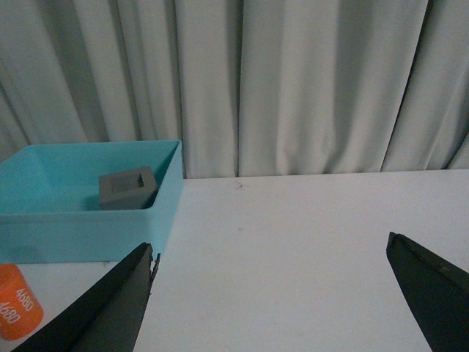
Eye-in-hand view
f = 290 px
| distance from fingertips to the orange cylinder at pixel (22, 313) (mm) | 371 |
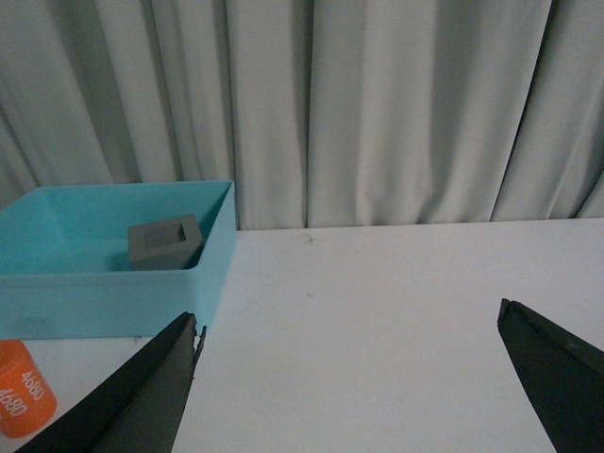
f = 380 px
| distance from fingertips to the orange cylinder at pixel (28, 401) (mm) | 370 |
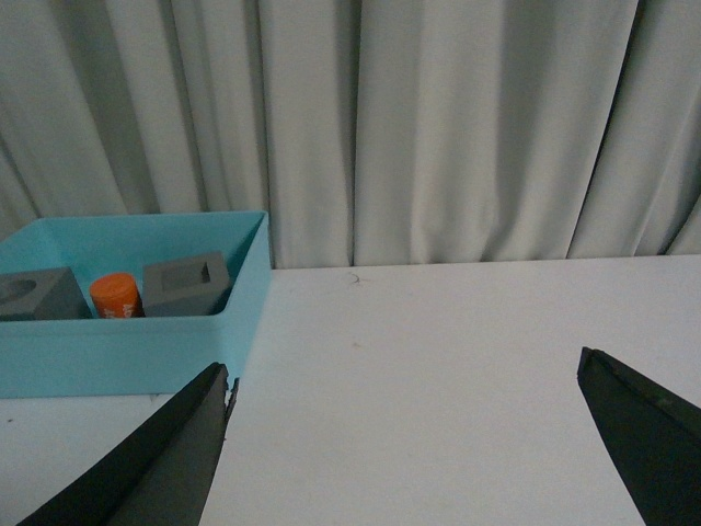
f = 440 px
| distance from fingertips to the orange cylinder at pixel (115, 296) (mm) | 434 |
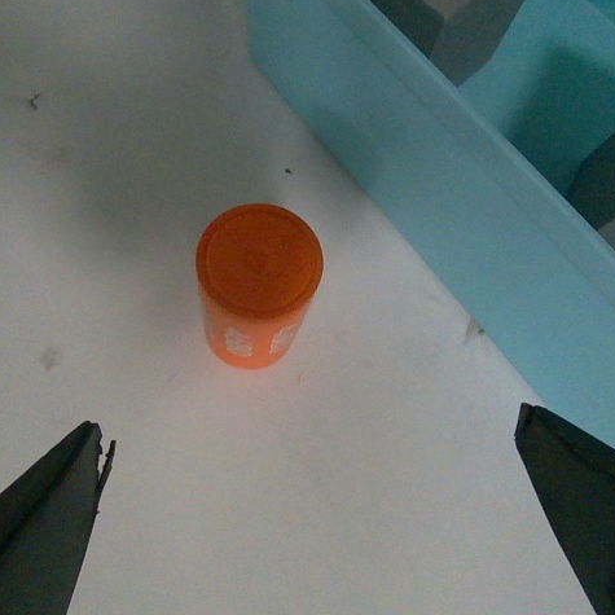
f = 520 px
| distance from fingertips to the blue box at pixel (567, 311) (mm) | 147 |
